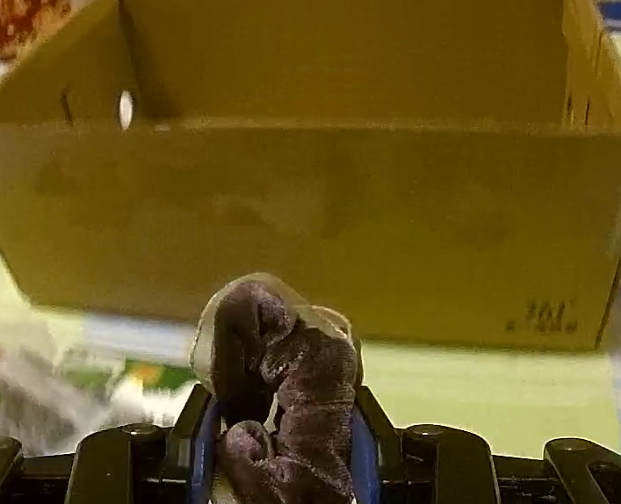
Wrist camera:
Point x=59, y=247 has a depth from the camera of 34 centimeters.
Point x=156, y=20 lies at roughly 46 centimeters from the camera.
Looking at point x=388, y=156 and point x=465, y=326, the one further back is point x=465, y=326.
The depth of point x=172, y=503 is 9 centimeters.
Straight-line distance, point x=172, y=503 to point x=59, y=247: 28 centimeters.
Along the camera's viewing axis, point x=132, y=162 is 28 centimeters out.
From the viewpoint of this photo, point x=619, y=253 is 26 centimeters away.
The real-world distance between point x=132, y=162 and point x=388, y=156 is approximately 11 centimeters.
